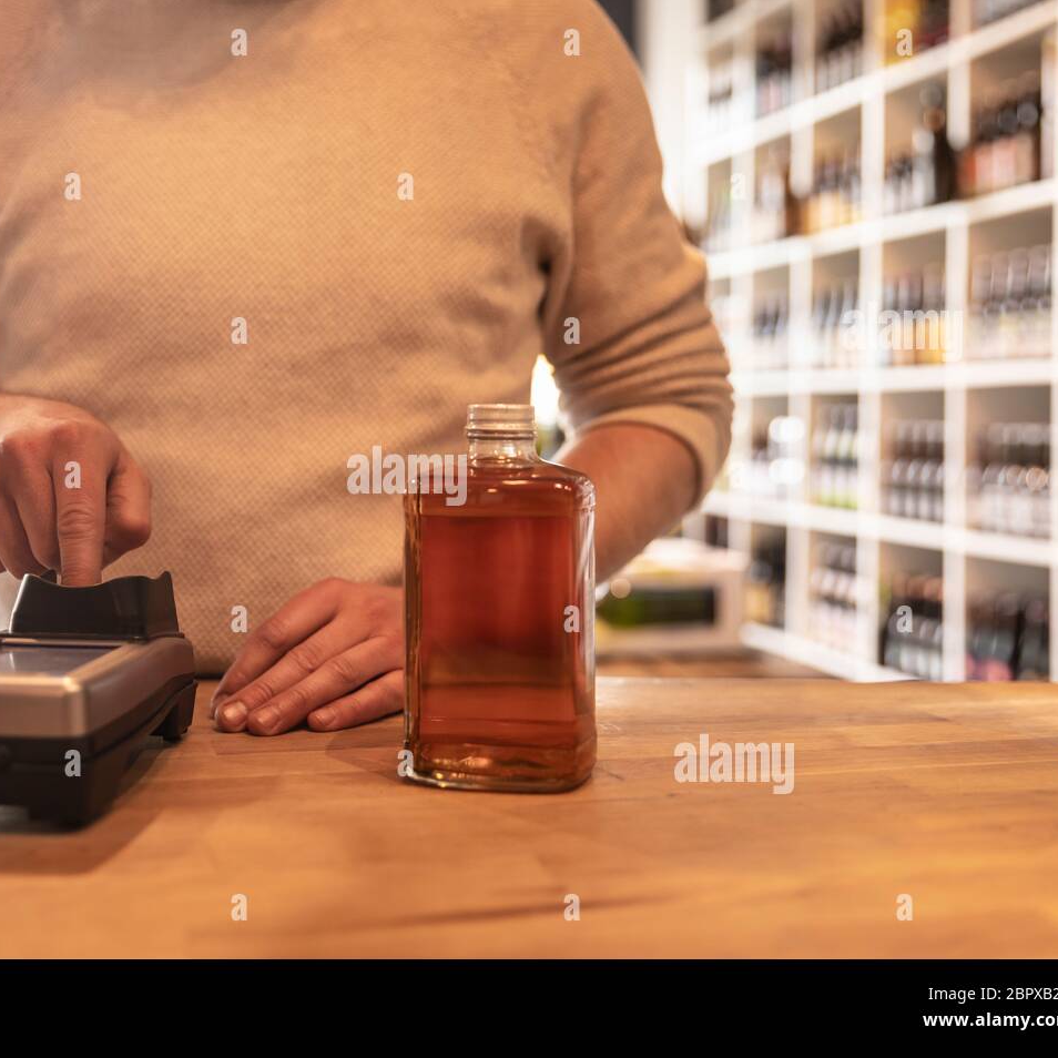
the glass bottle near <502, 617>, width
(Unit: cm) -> 10
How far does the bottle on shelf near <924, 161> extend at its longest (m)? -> 0.28
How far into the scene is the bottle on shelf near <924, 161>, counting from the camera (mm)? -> 4399
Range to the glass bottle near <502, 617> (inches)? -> 43
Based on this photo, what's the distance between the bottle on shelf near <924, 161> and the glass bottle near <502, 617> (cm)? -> 358
